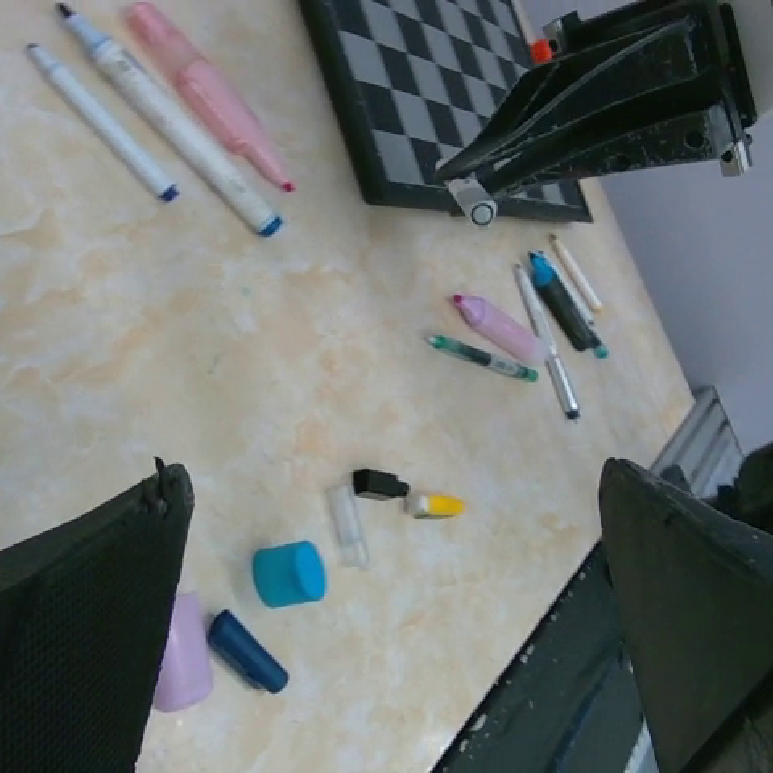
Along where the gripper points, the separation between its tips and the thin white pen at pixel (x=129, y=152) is 21 cm.
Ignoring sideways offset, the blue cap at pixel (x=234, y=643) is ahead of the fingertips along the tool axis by 2 cm.
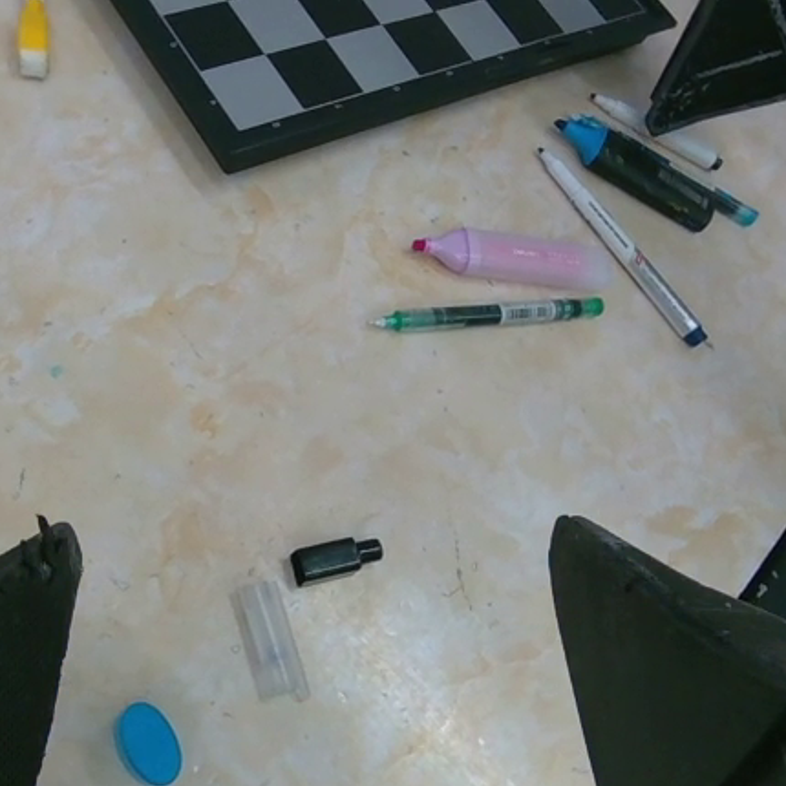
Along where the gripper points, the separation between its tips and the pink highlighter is 22 cm.
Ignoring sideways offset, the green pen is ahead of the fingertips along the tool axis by 20 cm.
